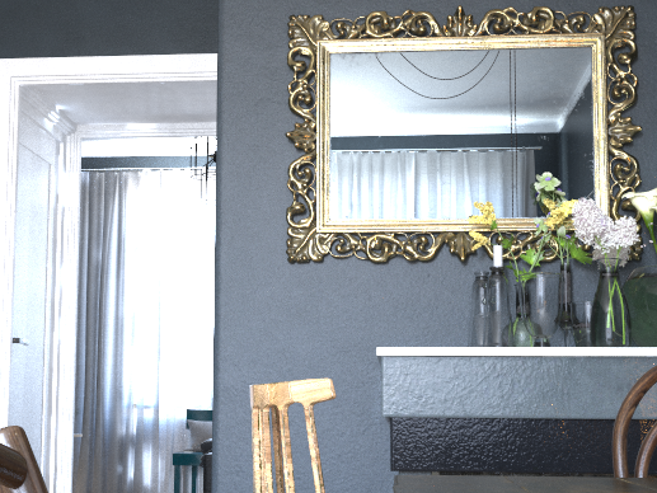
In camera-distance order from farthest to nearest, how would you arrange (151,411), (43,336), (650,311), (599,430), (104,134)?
(151,411) → (104,134) → (43,336) → (650,311) → (599,430)

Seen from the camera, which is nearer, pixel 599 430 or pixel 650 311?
pixel 599 430

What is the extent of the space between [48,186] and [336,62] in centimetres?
240

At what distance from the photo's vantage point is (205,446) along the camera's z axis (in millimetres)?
6548

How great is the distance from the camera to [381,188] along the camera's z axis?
3416mm

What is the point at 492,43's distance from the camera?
345 cm

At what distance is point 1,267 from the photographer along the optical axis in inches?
181

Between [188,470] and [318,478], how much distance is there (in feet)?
26.7

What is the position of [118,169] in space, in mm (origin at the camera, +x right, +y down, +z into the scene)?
(-1752, -641, 9363)

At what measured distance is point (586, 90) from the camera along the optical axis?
3.42m

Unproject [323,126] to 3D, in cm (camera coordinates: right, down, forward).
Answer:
(-2, -36, 344)

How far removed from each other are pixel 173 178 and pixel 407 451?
6796mm

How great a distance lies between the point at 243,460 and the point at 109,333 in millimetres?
6075

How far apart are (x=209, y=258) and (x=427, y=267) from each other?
5.97 metres

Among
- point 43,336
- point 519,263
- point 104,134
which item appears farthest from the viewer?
point 104,134

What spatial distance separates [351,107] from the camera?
3.46m

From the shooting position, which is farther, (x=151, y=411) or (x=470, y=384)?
(x=151, y=411)

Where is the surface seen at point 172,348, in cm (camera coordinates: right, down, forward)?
(-127, 83, 909)

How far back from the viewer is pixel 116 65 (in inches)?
185

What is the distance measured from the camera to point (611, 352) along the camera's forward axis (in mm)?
2723

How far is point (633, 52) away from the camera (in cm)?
341

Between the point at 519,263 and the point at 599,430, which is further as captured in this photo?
the point at 519,263

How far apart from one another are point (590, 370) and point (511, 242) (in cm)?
65
